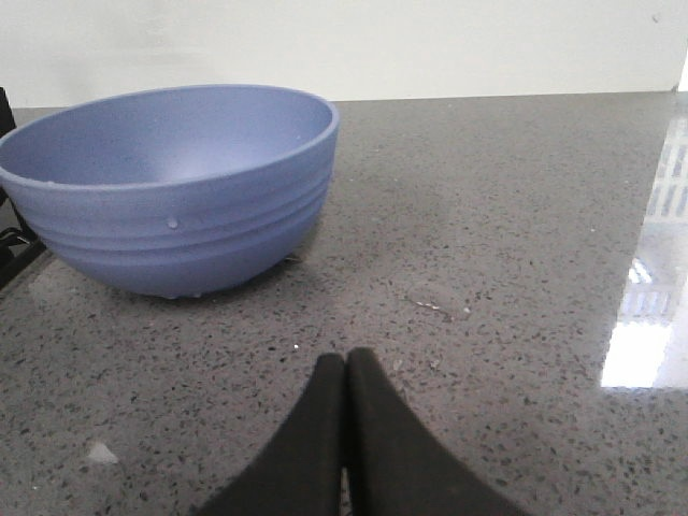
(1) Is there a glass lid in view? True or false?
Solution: false
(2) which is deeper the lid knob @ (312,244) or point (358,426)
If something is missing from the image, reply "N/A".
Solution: N/A
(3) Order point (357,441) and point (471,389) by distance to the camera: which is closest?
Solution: point (357,441)
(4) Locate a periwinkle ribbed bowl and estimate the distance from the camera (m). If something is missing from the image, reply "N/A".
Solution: (173,189), 0.179 meters
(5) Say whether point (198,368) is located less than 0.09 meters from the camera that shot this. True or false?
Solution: false
